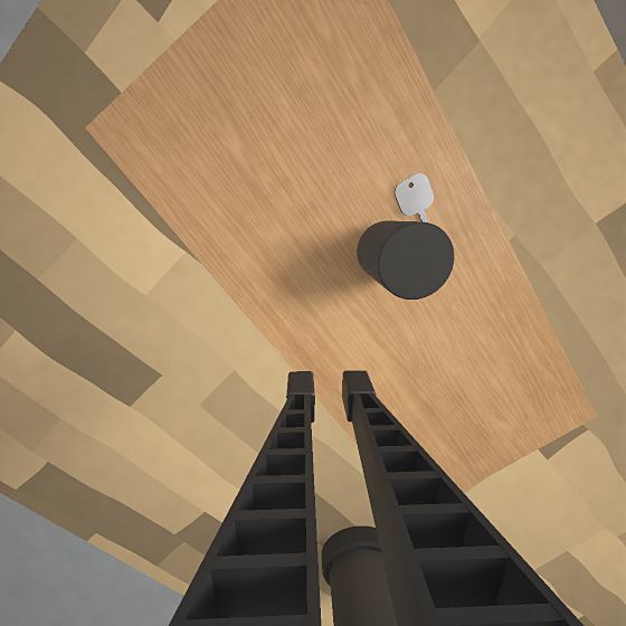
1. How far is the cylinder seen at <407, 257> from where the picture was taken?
18.2 cm.
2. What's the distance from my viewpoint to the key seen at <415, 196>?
23.7 cm.
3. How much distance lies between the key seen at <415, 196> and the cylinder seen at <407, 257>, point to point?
8.5 cm.
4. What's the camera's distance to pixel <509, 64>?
21.6 cm.
